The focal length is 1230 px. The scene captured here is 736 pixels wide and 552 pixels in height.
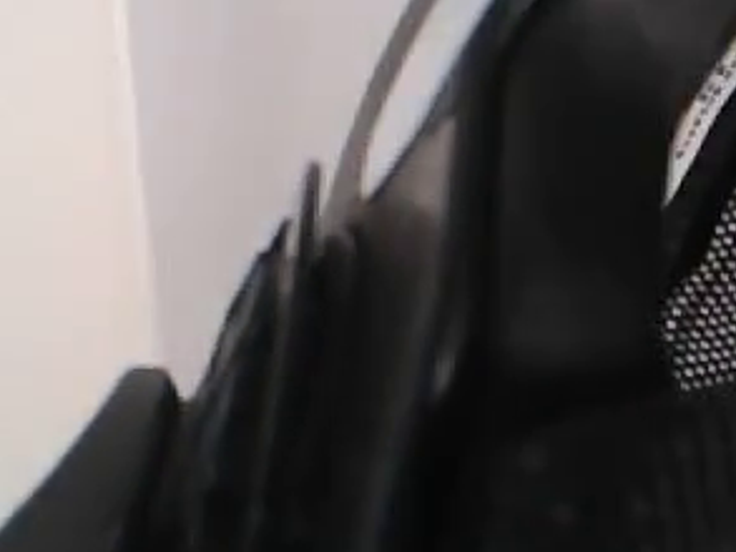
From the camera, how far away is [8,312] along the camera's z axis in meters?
0.92

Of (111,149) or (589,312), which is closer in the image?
(589,312)

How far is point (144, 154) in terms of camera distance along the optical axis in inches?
36.95

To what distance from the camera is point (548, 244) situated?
88 millimetres

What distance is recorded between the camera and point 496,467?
0.263 ft

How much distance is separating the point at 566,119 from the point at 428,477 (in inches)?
1.05

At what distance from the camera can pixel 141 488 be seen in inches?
3.72

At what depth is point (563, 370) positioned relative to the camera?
87 millimetres

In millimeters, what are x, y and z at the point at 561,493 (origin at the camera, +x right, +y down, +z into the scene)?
(11, 13, 77)

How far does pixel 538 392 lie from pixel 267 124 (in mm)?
845

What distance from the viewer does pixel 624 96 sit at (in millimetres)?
90

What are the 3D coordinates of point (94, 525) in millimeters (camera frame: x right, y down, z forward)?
(-19, 17, 89)

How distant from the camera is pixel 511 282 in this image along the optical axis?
86 mm

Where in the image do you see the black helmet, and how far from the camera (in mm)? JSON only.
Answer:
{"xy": [594, 76], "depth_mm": 89}

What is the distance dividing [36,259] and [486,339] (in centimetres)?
87.7

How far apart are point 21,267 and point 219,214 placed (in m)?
0.15

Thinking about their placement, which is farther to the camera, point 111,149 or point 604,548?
point 111,149
